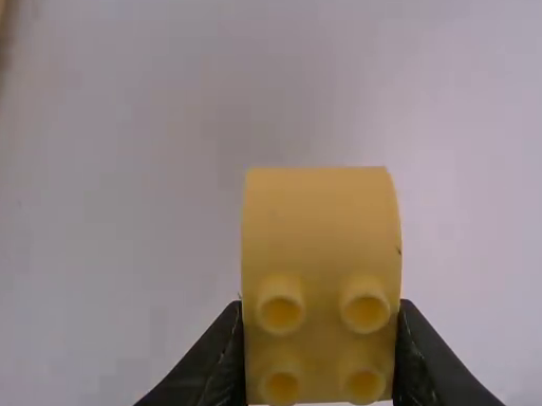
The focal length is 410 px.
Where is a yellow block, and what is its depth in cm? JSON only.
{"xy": [321, 227], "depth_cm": 8.4}
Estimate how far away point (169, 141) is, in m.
0.19
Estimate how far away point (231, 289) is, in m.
0.20
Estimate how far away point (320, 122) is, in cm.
18.7
